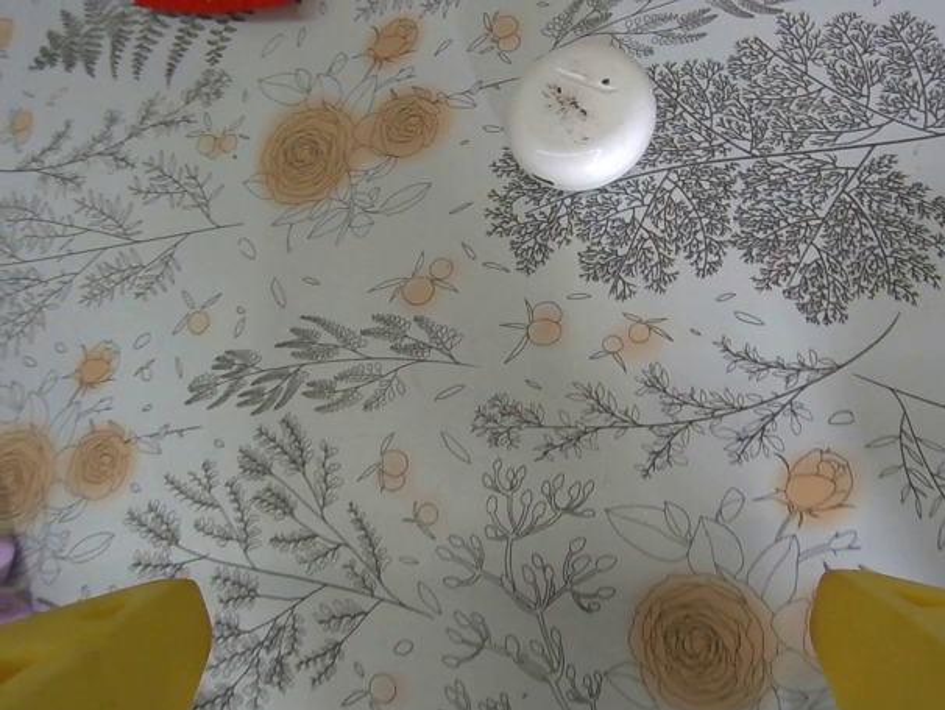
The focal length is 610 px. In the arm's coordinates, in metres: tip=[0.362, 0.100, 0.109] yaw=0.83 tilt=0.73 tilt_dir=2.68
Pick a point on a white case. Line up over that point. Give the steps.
White case: at (585, 94)
Where the gripper would land: (583, 570)
Gap right in the picture ~ 0.011 m
Gap up in the picture ~ 0.144 m
Picture right, in the arm's axes = (cos(yaw), sin(yaw)) = (cos(0.83), sin(0.83)) = (0.675, 0.738)
Picture up, in the arm's axes = (-sin(yaw), cos(yaw)) = (-0.738, 0.675)
Move = gap right * picture right + gap up * picture up = 0.011 * (0.675, 0.738) + 0.144 * (-0.738, 0.675) = (-0.099, 0.105) m
Target = tip + move = (0.362, 0.100) + (-0.099, 0.105) = (0.263, 0.205) m
Distance to move = sqrt((-0.099)**2 + 0.105**2) = 0.144 m
Lined up before the move (within 0.02 m)? 0.144 >= 0.02, so no
